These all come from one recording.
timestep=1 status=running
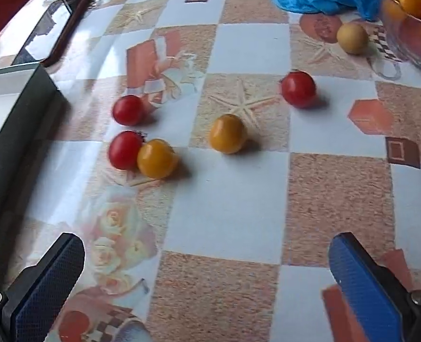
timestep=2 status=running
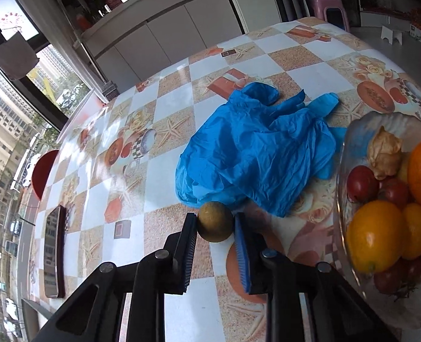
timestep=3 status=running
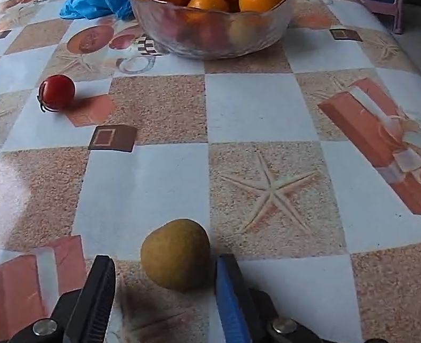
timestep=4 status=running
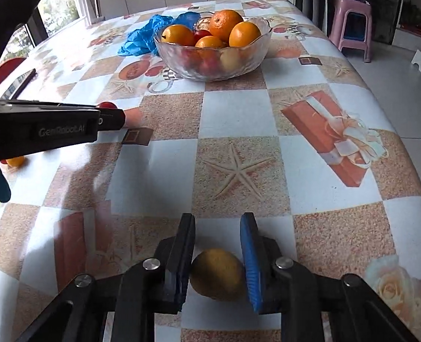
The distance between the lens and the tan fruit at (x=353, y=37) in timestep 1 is 7.2 in.
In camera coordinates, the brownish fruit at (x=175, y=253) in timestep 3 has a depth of 4.4 in.
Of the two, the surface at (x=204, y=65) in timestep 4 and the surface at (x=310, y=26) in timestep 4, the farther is the surface at (x=310, y=26) in timestep 4.
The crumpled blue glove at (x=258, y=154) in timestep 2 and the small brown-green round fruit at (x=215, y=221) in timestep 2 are 2.0 in apart.
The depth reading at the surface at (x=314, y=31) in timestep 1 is 8.6 in.
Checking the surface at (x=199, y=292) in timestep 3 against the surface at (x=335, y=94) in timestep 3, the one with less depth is the surface at (x=199, y=292) in timestep 3.
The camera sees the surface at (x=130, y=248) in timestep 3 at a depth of 5.4 in.
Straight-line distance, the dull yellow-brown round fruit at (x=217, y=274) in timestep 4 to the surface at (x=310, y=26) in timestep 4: 15.3 in.
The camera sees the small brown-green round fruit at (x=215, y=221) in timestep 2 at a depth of 4.5 in.
